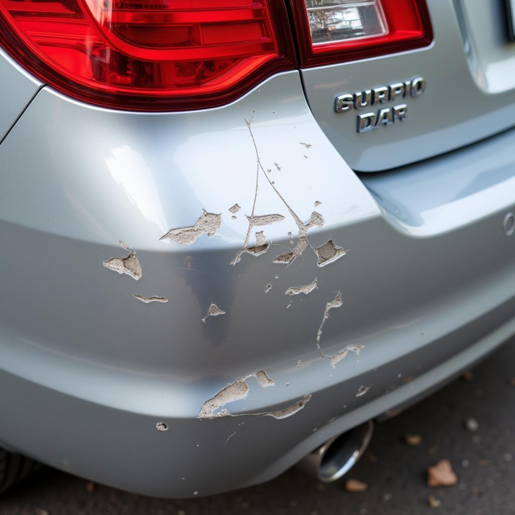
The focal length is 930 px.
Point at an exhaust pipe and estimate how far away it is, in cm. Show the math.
Pixel: (338, 453)
Edge pixels: (309, 474), (373, 429)
Apparent size = √((373 − 309)² + (474 − 429)²) = 78 px
True size ≈ 11.0 cm
Depth = focal length × true size / apparent size = 930 × 11.0 / 78 = 131.2 cm
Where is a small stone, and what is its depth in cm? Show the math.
Pixel: (441, 475)
Edge pixels: (427, 478), (453, 471)
Apparent size = √((453 − 427)² + (478 − 471)²) = 27 px
True size ≈ 4.6 cm
Depth = focal length × true size / apparent size = 930 × 4.6 / 27 = 158.4 cm
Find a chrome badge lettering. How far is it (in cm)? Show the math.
Pixel: (379, 101)
Edge pixels: (336, 111), (425, 88)
Apparent size = √((425 − 336)² + (111 − 88)²) = 92 px
True size ≈ 11.4 cm
Depth = focal length × true size / apparent size = 930 × 11.4 / 92 = 115.2 cm
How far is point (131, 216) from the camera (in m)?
0.992
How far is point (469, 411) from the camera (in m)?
1.724
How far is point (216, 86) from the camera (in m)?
1.030
